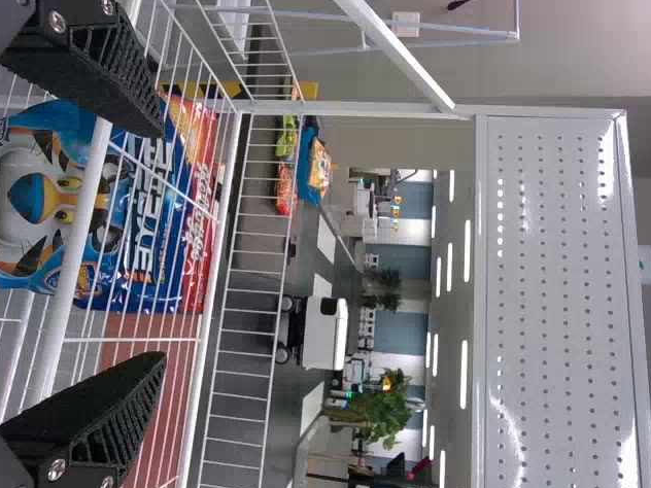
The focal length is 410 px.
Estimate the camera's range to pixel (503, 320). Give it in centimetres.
approx. 48.0 cm

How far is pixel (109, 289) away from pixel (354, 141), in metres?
approx. 1.717 m

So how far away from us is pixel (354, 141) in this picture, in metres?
approx. 2.033 m

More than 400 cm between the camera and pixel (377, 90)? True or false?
false

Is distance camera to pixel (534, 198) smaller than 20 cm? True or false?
false

